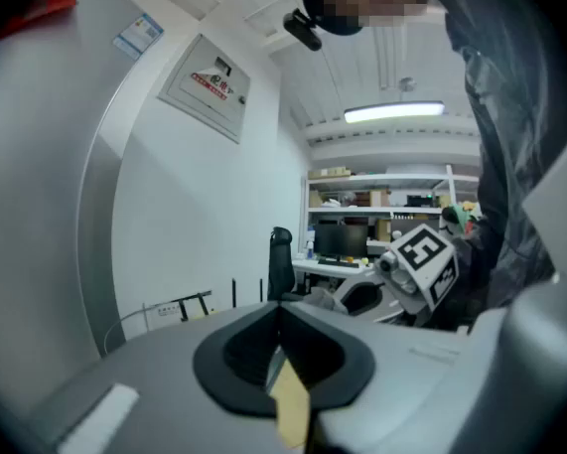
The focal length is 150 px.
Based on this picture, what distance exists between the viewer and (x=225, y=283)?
2.270 feet

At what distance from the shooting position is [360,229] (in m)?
1.608

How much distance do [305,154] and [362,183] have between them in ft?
2.695

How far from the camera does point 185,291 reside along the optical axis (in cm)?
51.6

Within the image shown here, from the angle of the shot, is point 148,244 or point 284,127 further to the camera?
point 284,127

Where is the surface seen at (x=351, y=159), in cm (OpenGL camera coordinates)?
(108.3, 108.4, -220.3)

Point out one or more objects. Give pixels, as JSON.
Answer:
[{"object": "blue-and-white label", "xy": [140, 34]}]

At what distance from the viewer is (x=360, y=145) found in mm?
2063

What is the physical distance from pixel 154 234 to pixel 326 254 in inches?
65.87

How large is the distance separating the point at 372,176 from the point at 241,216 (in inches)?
61.23

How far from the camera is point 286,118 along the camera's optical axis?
1467 millimetres

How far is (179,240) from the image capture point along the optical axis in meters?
0.500

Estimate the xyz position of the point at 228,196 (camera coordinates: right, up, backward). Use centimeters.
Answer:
(-26.0, 15.0, -68.5)

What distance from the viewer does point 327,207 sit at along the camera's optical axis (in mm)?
1944

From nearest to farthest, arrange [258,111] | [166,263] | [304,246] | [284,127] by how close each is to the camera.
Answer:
[166,263], [258,111], [284,127], [304,246]

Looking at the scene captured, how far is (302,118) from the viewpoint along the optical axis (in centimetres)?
183.6

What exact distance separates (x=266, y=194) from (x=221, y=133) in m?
0.425

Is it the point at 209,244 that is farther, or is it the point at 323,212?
the point at 323,212
